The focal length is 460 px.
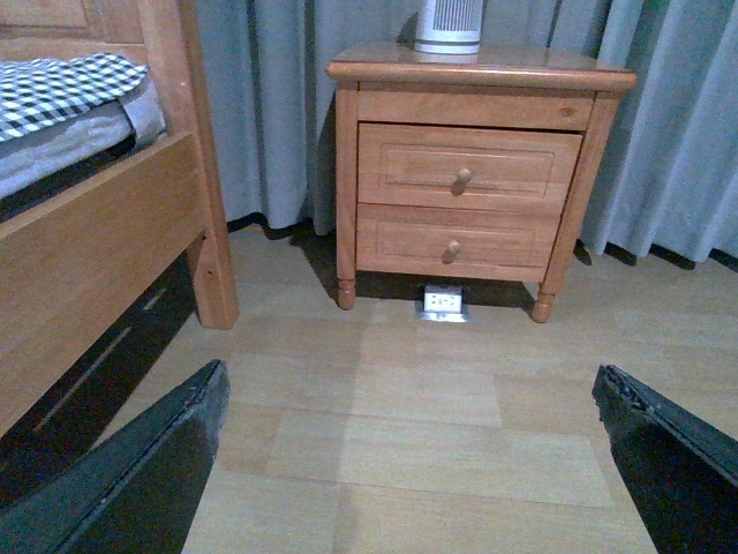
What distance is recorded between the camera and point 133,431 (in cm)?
7.6

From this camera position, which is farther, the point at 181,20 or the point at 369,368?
the point at 369,368

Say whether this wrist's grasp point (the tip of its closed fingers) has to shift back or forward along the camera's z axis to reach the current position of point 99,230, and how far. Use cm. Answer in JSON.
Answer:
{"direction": "forward", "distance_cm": 40.4}

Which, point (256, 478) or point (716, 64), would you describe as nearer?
point (256, 478)

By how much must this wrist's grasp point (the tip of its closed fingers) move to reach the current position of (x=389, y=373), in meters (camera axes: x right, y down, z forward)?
(0.028, 0.142, 0.739)

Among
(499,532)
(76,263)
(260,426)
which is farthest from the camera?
(260,426)

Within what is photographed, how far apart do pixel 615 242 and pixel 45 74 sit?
1229mm

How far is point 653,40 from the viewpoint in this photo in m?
0.895

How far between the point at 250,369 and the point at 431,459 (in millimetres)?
363

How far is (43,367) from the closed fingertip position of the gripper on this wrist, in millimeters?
471

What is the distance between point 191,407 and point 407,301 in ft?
3.178

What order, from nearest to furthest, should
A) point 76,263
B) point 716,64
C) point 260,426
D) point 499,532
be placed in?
point 76,263 < point 499,532 < point 260,426 < point 716,64

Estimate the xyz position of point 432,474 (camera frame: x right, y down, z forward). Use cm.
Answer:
(9.3, 27.6, 66.2)

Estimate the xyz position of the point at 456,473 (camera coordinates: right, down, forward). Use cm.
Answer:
(12.7, 27.5, 66.5)

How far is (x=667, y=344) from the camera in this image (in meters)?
0.923

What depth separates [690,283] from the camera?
3.702 feet

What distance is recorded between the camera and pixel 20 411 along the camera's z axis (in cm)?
41.7

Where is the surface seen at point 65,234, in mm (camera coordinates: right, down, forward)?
(-303, -49, 455)

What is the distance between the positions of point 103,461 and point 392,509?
61.7 cm

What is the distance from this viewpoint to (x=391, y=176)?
0.819 m

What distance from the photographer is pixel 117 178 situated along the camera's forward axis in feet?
1.709

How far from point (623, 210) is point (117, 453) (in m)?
1.281

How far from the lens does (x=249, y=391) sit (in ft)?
2.605

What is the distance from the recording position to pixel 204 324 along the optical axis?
0.933 m

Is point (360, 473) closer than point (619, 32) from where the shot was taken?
Yes

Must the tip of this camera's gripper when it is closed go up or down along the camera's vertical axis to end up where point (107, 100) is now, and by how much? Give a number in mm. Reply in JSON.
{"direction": "up", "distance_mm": 240}

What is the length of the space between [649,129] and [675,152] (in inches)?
2.94
